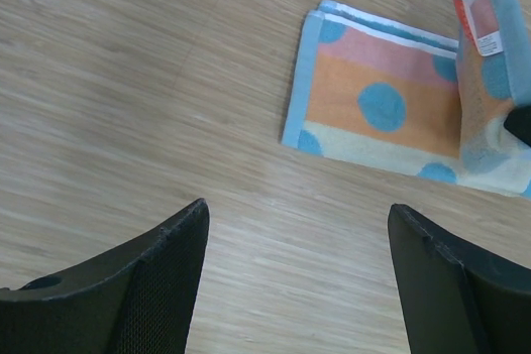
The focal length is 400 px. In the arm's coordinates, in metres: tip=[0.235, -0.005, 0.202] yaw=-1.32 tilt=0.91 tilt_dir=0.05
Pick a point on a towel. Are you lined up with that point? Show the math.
Towel: pixel (381, 100)
Where the gripper would land, going straight down: (248, 185)
Offset right in the picture: about 0.117 m
Offset up in the picture: about 0.076 m
Picture right, in the arm's axes = (cos(yaw), sin(yaw)) = (cos(-1.32), sin(-1.32)) = (0.248, -0.969)
Picture up, in the arm's axes = (-sin(yaw), cos(yaw)) = (0.969, 0.248)
Move = offset right * picture right + offset up * picture up = 0.117 * (0.248, -0.969) + 0.076 * (0.969, 0.248) = (0.103, -0.095) m
New position = tip + move = (0.235, -0.005) + (0.103, -0.095) = (0.338, -0.100) m
Distance to move = sqrt(0.103^2 + (-0.095)^2) = 0.140 m
Lined up (within 0.02 m)? 0.140 >= 0.02, so no
